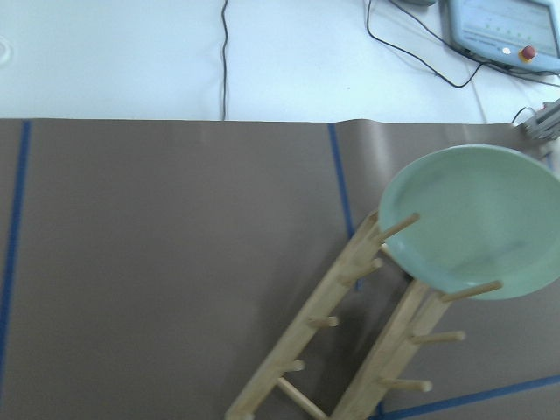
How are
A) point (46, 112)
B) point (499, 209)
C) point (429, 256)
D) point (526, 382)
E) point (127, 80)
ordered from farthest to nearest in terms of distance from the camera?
point (127, 80), point (46, 112), point (526, 382), point (429, 256), point (499, 209)

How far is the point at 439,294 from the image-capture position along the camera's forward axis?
0.471 meters

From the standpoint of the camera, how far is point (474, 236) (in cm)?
45.1

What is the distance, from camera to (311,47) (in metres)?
0.798

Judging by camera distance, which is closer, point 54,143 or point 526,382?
point 54,143

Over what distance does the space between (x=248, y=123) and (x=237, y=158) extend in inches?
2.30

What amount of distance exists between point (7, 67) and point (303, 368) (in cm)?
61.1

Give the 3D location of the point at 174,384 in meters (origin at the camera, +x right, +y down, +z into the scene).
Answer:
(-0.113, 0.184, 0.434)

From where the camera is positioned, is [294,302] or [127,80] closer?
[294,302]

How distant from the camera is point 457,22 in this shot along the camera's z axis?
89.0cm

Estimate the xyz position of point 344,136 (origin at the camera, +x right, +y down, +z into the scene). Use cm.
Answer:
(9.6, -11.4, 60.9)

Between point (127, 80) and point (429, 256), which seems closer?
point (429, 256)

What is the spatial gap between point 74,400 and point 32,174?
0.256m

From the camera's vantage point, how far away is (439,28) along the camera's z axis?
91.5cm

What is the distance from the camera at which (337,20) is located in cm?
84.2

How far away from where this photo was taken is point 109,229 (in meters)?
0.475

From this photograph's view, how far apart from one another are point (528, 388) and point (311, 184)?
0.404 metres

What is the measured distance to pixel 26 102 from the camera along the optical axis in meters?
0.600

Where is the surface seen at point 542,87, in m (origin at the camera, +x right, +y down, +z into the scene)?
(0.604, -0.289, 0.935)

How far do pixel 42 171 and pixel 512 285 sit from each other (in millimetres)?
544

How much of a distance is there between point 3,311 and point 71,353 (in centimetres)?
8.3

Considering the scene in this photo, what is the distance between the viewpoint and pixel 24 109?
23.37 inches

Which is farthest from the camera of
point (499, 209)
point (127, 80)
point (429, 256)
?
point (127, 80)
